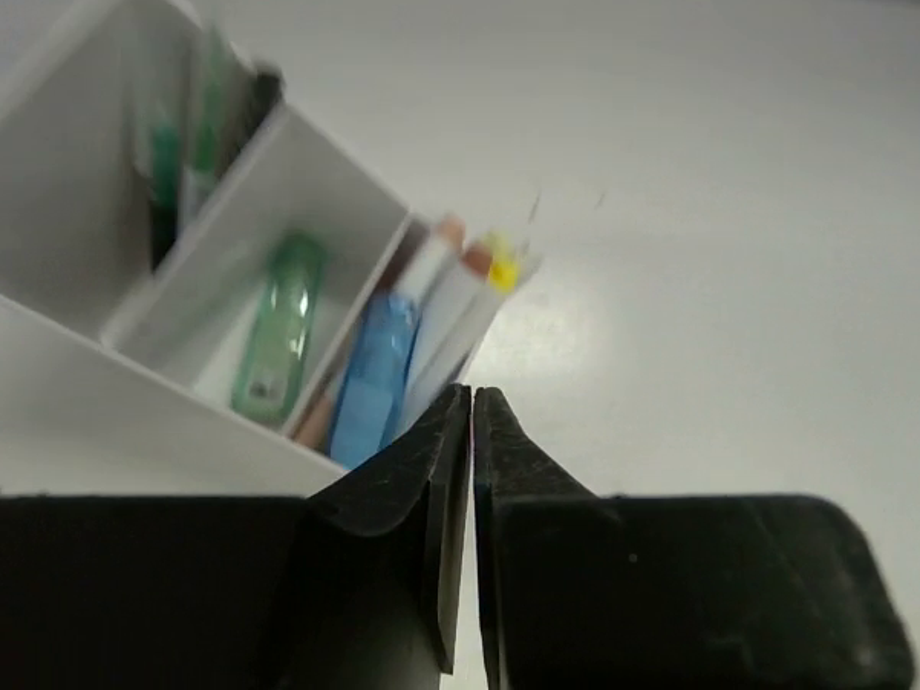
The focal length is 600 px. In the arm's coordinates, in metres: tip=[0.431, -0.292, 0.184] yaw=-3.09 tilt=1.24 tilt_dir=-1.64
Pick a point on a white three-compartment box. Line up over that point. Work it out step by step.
White three-compartment box: at (120, 357)
Spot straight below the gripper: (379, 462)
Error right in the image: about -0.088 m
Error up in the image: about 0.014 m
Image right, in the arm's axes = (cos(yaw), sin(yaw)) = (cos(-3.09), sin(-3.09)) = (-0.999, -0.052)
Image up, in the arm's axes = (-sin(yaw), cos(yaw)) = (0.052, -0.999)
Move = error right * image right + error up * image up = -0.088 * (-0.999, -0.052) + 0.014 * (0.052, -0.999) = (0.089, -0.009) m
Target = tip + move = (0.431, -0.292) + (0.089, -0.009) = (0.520, -0.301) m
Distance to move = sqrt(0.089^2 + (-0.009)^2) = 0.089 m
Lined up already (within 0.02 m)? 0.089 >= 0.02, so no
